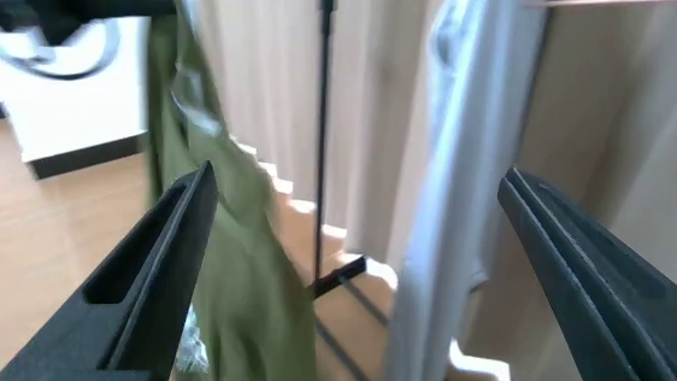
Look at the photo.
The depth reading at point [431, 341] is 62 cm.
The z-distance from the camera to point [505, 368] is 92 cm.
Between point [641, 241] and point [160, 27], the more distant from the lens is point [641, 241].
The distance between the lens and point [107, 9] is 32 cm.
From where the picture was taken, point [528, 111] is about 50 cm away.
